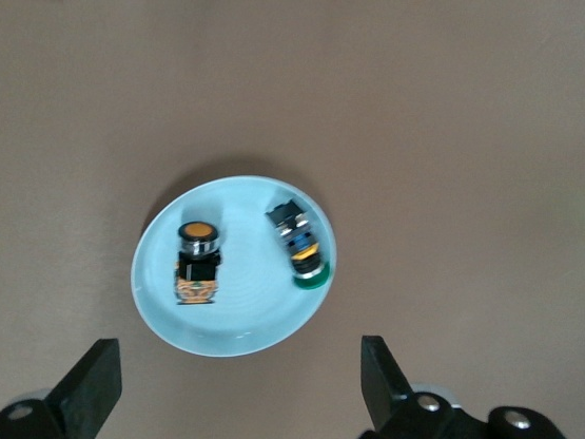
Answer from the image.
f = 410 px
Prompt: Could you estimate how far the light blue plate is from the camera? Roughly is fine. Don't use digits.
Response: Sixteen inches.

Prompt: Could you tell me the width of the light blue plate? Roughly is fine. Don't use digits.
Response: Seven inches.

